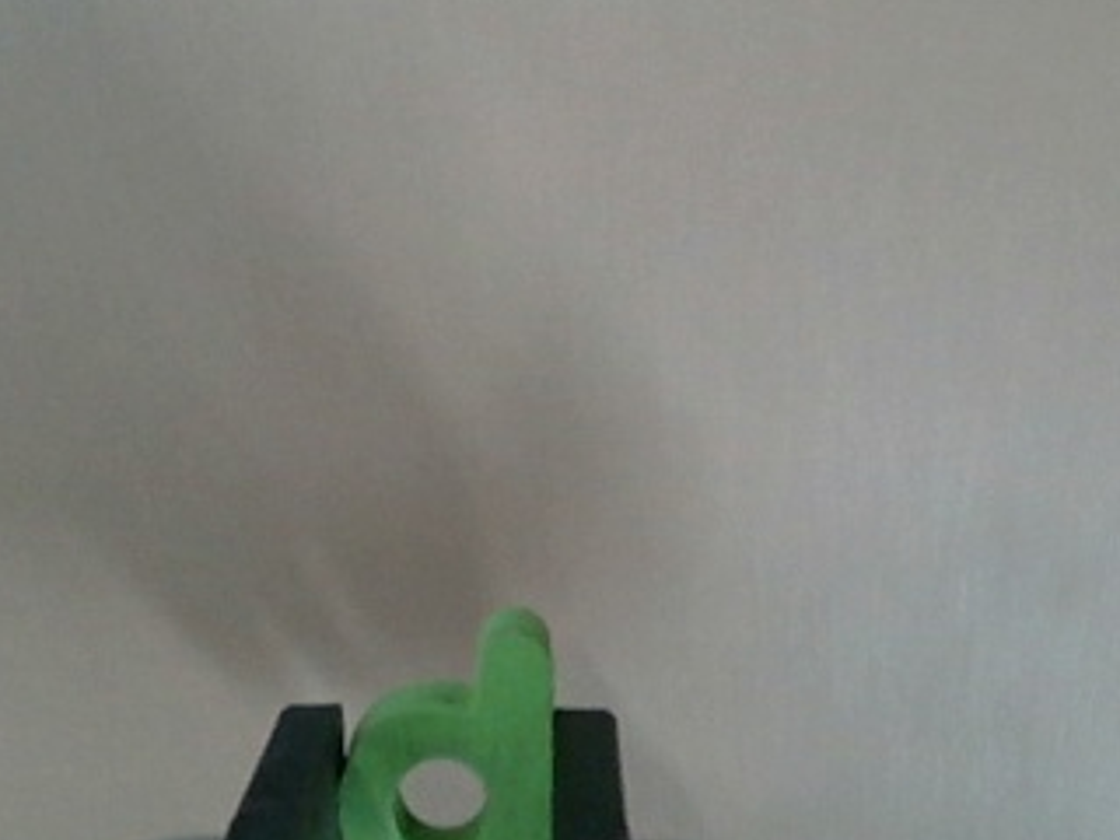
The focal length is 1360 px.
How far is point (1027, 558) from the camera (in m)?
0.187
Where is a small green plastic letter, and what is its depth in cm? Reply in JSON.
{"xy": [491, 722], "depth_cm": 14.1}
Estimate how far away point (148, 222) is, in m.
0.183
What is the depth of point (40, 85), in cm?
18.1
